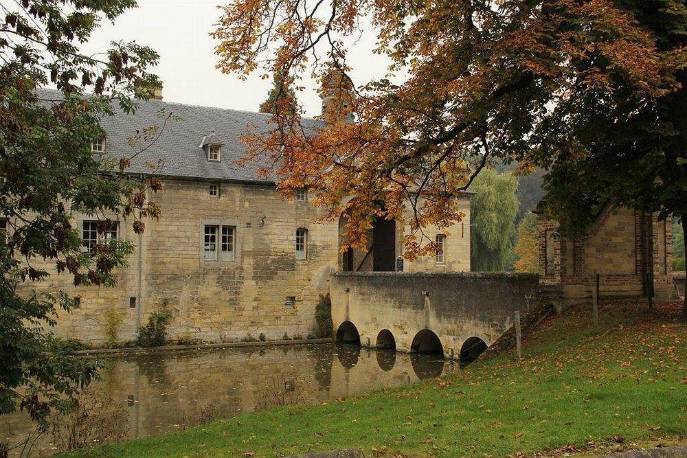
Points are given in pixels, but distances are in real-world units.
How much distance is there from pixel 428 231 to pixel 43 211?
22340 millimetres

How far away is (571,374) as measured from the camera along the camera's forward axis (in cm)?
980

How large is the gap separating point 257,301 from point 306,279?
2.13 m

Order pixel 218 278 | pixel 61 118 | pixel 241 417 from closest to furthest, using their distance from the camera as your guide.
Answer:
pixel 61 118 < pixel 241 417 < pixel 218 278

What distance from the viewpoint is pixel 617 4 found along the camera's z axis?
10523 millimetres

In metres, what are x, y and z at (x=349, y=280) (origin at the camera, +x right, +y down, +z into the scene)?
(0.21, 1.86, 25.58)

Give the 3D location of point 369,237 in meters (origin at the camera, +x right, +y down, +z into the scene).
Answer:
(1.18, 0.37, 31.45)

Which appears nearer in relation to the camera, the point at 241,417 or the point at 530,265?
the point at 241,417

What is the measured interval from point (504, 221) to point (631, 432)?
3301 cm

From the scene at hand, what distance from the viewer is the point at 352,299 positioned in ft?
83.1

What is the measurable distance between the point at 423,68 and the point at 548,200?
155 inches

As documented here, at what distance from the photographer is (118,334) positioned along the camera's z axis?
23562mm

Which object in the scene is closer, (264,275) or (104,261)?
(104,261)

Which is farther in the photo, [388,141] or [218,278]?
[218,278]

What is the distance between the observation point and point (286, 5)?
1100cm

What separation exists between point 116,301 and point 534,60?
693 inches

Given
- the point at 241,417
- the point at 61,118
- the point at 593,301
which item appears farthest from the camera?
the point at 593,301

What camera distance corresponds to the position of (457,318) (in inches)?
742

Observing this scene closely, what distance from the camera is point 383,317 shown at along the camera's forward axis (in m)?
23.0

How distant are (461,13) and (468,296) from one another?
868 cm

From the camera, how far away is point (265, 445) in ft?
25.8

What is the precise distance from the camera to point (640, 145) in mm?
12812

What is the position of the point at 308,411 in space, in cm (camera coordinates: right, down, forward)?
(-52, 267, 1033)
